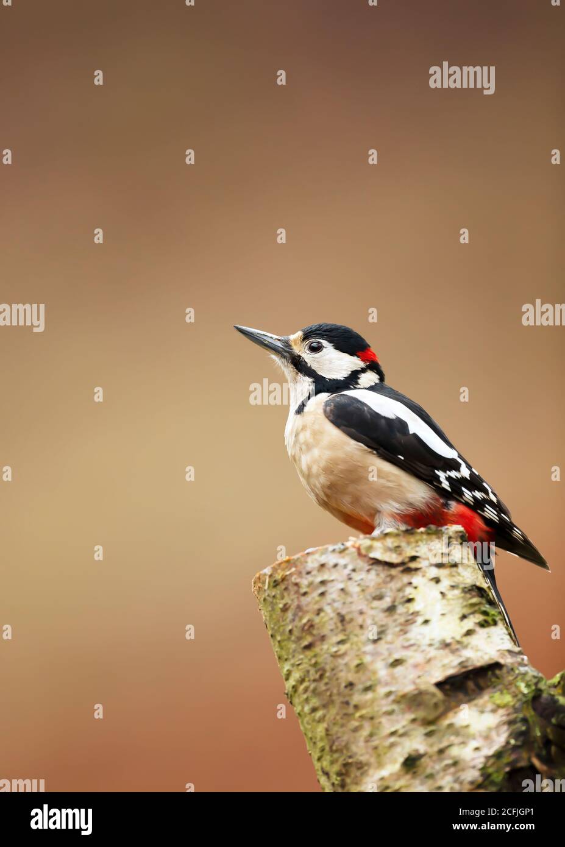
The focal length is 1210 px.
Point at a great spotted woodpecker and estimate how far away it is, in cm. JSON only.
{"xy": [380, 448], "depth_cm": 60.3}
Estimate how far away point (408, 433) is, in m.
0.606
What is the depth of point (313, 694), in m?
0.480
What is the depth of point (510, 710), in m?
0.448
